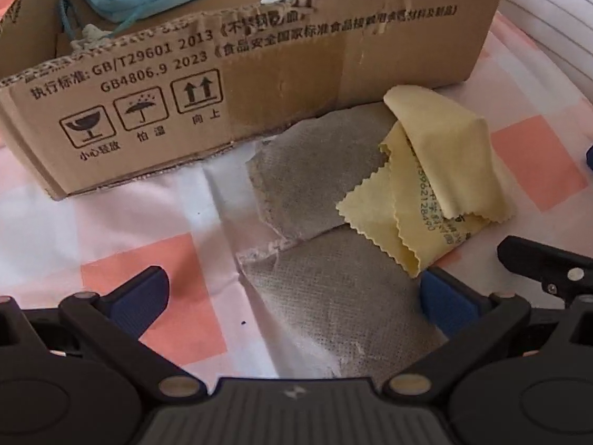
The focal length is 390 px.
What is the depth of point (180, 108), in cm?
15.9
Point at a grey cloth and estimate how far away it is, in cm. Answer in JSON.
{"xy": [306, 169], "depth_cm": 17.2}
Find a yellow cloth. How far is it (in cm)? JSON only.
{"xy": [437, 191], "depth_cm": 16.7}
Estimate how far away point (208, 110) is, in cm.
16.7
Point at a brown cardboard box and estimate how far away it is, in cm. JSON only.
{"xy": [215, 71], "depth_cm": 15.1}
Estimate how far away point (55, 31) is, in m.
0.215
